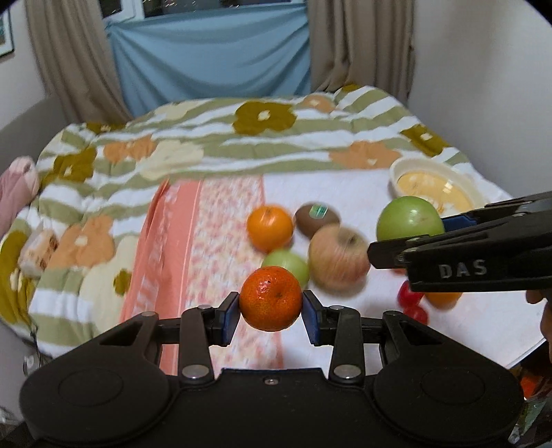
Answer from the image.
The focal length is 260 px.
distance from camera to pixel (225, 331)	4.1 inches
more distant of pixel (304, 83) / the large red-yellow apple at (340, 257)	Pixel (304, 83)
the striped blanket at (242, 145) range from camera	34.1 inches
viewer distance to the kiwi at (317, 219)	12.9 inches
